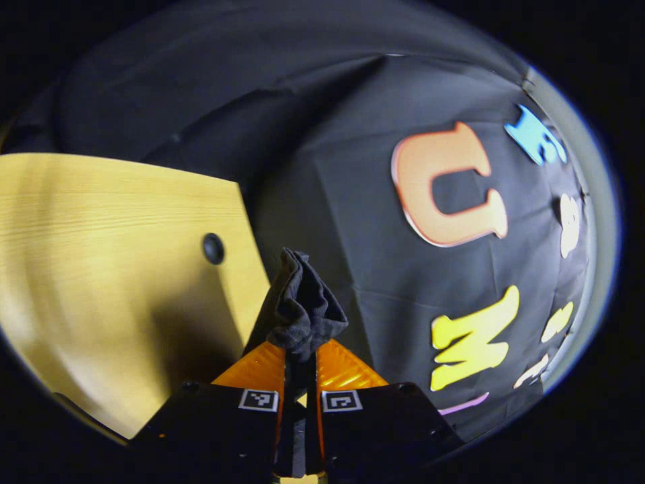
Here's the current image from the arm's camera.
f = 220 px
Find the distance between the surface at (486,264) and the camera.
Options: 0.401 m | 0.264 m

0.401 m

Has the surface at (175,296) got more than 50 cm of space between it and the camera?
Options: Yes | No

No

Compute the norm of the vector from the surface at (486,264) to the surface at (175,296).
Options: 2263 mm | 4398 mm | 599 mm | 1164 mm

599 mm

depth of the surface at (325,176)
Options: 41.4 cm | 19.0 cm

41.4 cm

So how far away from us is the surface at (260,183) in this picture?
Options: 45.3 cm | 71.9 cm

45.3 cm

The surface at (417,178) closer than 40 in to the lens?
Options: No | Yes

Yes

